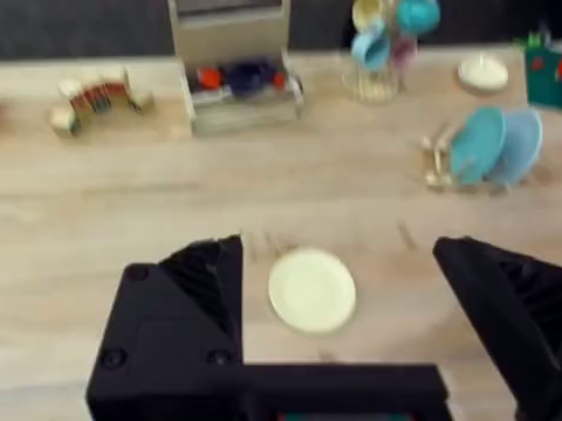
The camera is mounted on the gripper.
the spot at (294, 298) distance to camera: 57.0 centimetres
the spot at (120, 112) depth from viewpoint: 69.3 centimetres
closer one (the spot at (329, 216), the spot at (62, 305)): the spot at (62, 305)
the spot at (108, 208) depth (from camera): 60.4 centimetres
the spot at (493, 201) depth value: 68.0 centimetres
